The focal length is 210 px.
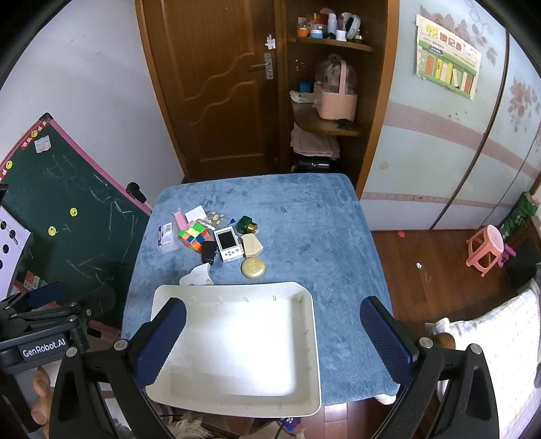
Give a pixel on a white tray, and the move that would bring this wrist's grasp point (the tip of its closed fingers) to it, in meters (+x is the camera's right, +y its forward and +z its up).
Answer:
(304, 338), offset (0.061, 0.250, -0.161)

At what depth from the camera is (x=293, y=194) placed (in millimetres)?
606

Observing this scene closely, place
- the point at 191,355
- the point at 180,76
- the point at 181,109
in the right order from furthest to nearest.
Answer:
the point at 181,109, the point at 180,76, the point at 191,355

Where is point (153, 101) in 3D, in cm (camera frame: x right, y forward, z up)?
(-79.5, 98.6, 90.6)

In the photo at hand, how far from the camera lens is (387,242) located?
1.263 m

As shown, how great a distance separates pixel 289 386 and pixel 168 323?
351 millimetres

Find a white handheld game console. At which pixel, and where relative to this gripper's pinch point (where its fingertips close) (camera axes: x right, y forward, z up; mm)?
[228,244], offset (-109, 366, 23)

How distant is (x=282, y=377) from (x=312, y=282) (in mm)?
214

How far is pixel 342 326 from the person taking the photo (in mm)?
390

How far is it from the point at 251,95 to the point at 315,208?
1.028m

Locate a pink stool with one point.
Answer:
[485,250]

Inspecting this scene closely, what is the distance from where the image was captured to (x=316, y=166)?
113.2 centimetres

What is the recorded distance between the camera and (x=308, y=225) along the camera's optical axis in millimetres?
540

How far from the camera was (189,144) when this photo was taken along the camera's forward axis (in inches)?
55.09

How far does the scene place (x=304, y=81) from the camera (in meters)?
0.981

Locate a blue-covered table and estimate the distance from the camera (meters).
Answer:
[304,220], 0.552 meters

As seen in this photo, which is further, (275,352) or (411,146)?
(411,146)

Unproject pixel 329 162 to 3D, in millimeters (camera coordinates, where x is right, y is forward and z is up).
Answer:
(323, 1124, 441)

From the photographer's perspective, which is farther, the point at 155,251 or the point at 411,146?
the point at 411,146

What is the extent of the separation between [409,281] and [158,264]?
1328 millimetres

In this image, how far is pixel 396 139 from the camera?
73.0 centimetres

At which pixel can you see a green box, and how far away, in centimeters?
[246, 224], 51.3 centimeters

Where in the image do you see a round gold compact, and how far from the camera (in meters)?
[253,267], 0.463 meters
